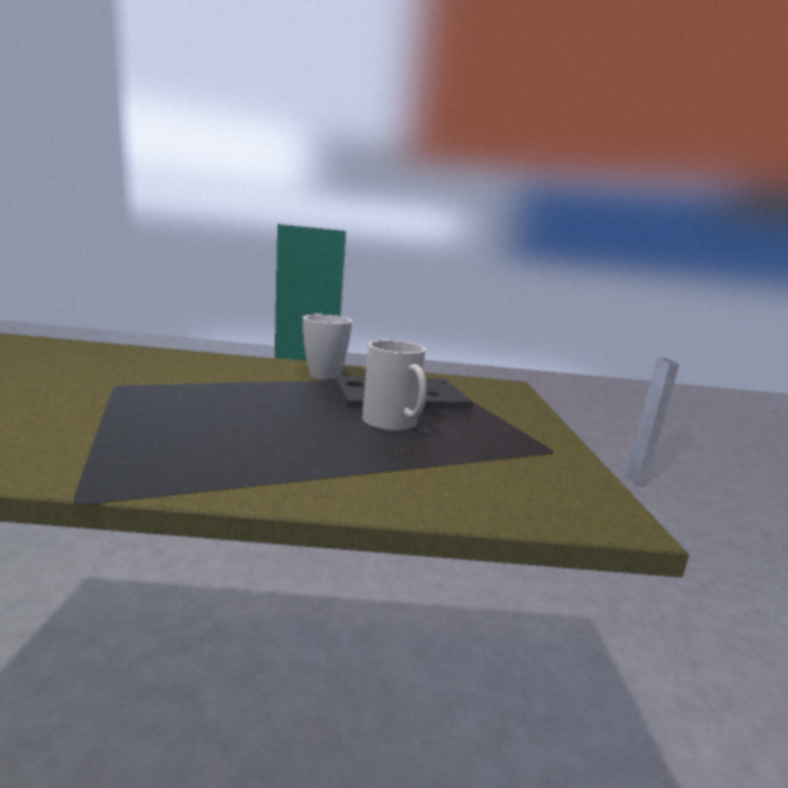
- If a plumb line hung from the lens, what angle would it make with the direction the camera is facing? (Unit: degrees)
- About 73 deg
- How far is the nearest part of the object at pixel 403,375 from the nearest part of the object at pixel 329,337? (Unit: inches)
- About 6.1 inches
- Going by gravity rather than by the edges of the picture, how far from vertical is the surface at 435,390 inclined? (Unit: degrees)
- About 89 deg
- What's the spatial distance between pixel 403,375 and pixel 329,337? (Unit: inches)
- About 9.4 inches
